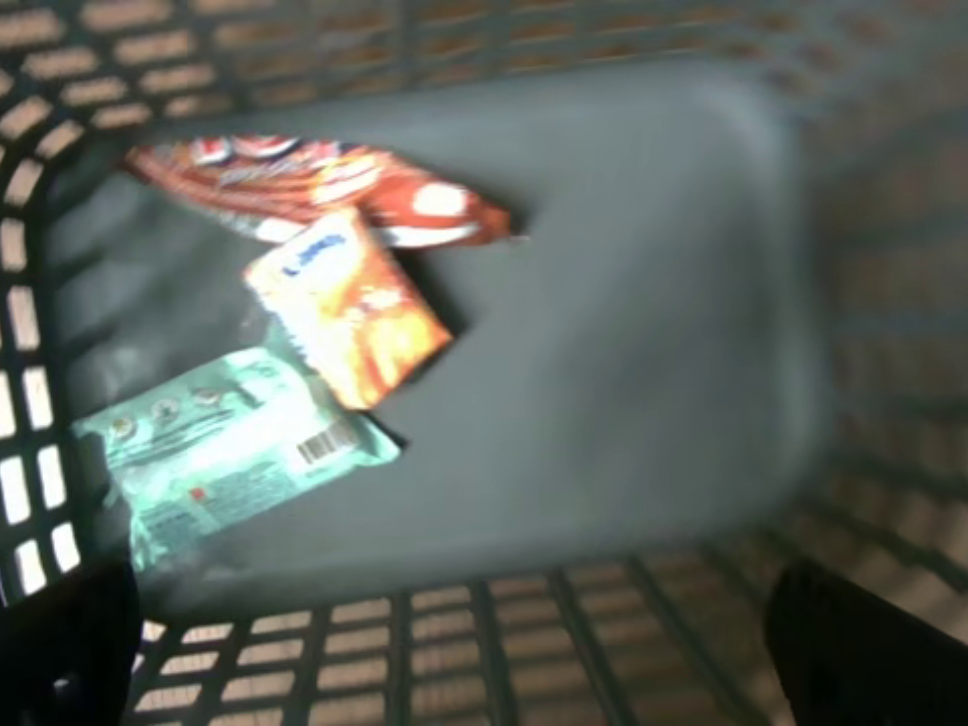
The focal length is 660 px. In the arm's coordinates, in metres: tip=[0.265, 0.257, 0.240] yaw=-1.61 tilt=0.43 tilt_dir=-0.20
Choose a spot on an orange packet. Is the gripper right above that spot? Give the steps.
Orange packet: pixel (349, 303)
Where the gripper would land: (413, 420)
Gap right in the picture ≈ -0.028 m
Gap up in the picture ≈ 0.053 m
Picture right, in the arm's axes = (cos(yaw), sin(yaw)) = (cos(-1.61), sin(-1.61)) = (-0.039, -0.999)
Picture up, in the arm's axes = (-sin(yaw), cos(yaw)) = (0.999, -0.039)
Move = gap right · picture right + gap up · picture up = -0.028 · (-0.039, -0.999) + 0.053 · (0.999, -0.039) = (0.054, 0.026) m
Target = tip + move = (0.265, 0.257) + (0.054, 0.026) = (0.319, 0.283) m
Distance to move = √(0.054² + 0.026²) = 0.060 m
Lined up (within 0.02 m)? 0.060 ≥ 0.02, so no
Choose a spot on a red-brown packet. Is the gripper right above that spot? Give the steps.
Red-brown packet: pixel (313, 182)
Where the gripper would land: (413, 420)
Gap right in the picture ≈ -0.047 m
Gap up in the picture ≈ 0.109 m
Picture right, in the arm's axes = (cos(yaw), sin(yaw)) = (cos(-1.61), sin(-1.61)) = (-0.039, -0.999)
Picture up, in the arm's axes = (-sin(yaw), cos(yaw)) = (0.999, -0.039)
Move = gap right · picture right + gap up · picture up = -0.047 · (-0.039, -0.999) + 0.109 · (0.999, -0.039) = (0.111, 0.043) m
Target = tip + move = (0.265, 0.257) + (0.111, 0.043) = (0.376, 0.300) m
Distance to move = √(0.111² + 0.043²) = 0.119 m
Lined up (within 0.02 m)? 0.119 ≥ 0.02, so no
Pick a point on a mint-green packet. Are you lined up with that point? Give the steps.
Mint-green packet: pixel (236, 454)
Where the gripper would land: (413, 420)
Gap right in the picture ≈ -0.077 m
Gap up in the picture ≈ -0.012 m
Picture right, in the arm's axes = (cos(yaw), sin(yaw)) = (cos(-1.61), sin(-1.61)) = (-0.039, -0.999)
Picture up, in the arm's axes = (-sin(yaw), cos(yaw)) = (0.999, -0.039)
Move = gap right · picture right + gap up · picture up = -0.077 · (-0.039, -0.999) + (-0.012) · (0.999, -0.039) = (-0.009, 0.077) m
Target = tip + move = (0.265, 0.257) + (-0.009, 0.077) = (0.256, 0.334) m
Distance to move = √((-0.009)² + 0.077²) = 0.078 m
Lined up (within 0.02 m)? 0.078 ≥ 0.02, so no
